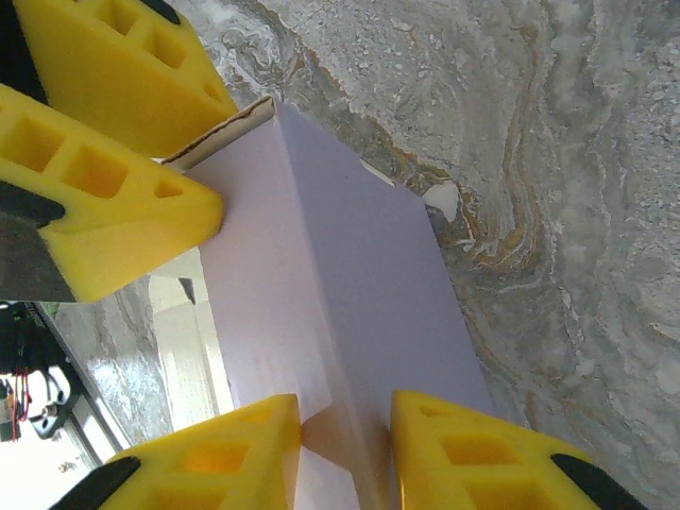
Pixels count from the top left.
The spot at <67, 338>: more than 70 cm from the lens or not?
No.
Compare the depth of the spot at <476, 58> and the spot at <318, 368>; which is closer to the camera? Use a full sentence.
Of the two, the spot at <476, 58> and the spot at <318, 368>, the one nearest the camera is the spot at <318, 368>.
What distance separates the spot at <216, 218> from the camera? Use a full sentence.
The distance from the camera to the spot at <216, 218> is 11 cm.
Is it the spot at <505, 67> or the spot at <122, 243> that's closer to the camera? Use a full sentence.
Measured from the camera, the closer of the spot at <505, 67> and the spot at <122, 243> is the spot at <122, 243>.
